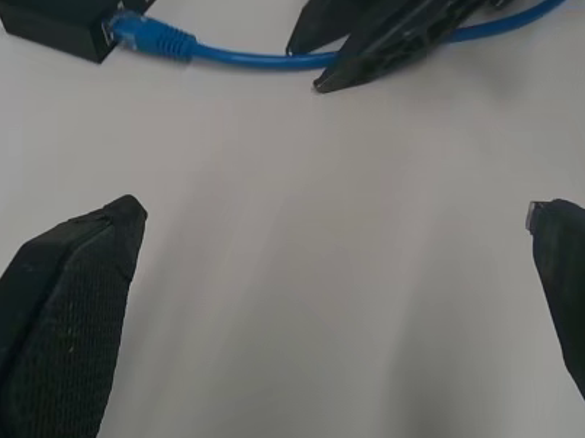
depth of pixel (365, 343) relative to pixel (125, 234), how much more
Answer: 7 centimeters
Say the depth of pixel (192, 47).
Answer: 21 centimeters
Judging from the image, how far is pixel (365, 343) from pixel (125, 234)?
Answer: 9 centimeters
depth from camera for pixel (115, 353)
Answer: 9 centimeters
distance from camera to pixel (90, 379)?
Answer: 8 centimeters
Please report the distance between the lens and pixel (279, 21).
Answer: 23 centimeters
